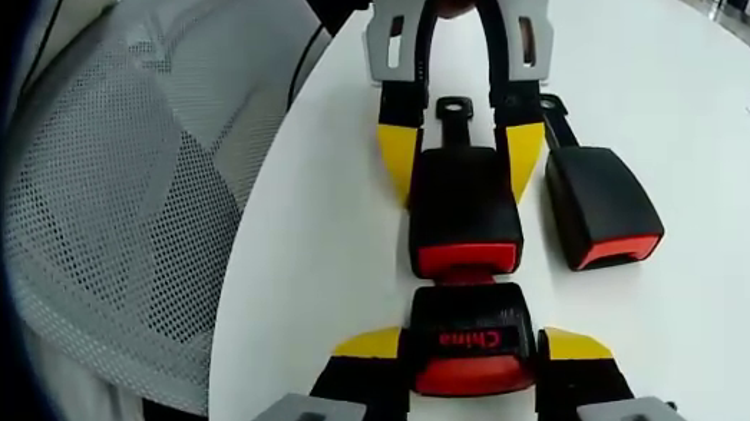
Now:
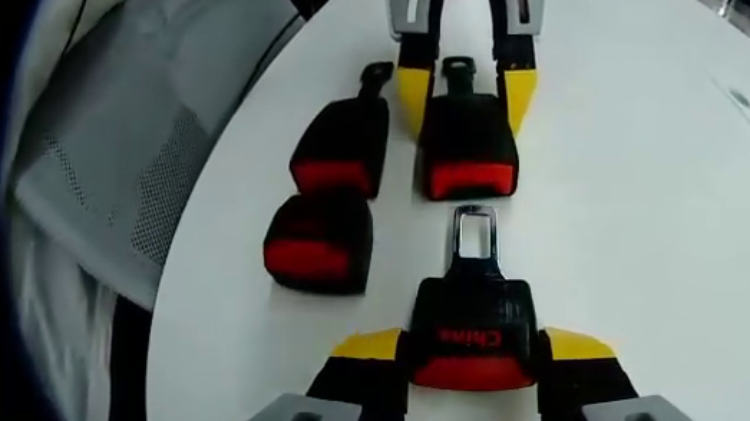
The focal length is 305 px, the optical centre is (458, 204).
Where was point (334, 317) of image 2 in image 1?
[498, 415]
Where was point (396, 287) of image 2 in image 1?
hidden
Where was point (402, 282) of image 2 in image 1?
hidden
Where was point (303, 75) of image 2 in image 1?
[353, 99]
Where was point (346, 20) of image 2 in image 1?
hidden
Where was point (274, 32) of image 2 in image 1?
[300, 44]
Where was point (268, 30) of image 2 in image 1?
[294, 42]
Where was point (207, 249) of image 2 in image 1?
[276, 340]
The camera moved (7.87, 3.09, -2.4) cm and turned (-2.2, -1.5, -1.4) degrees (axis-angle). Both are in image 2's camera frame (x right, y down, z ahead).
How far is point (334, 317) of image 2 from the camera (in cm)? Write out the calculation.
Same point in image 1: (498, 415)
Lens distortion: too large to triangulate
Depth ≈ 13.4 cm
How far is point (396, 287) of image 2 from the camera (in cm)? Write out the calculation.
Same point in image 1: hidden, so can't triangulate
Depth ≈ 14.5 cm
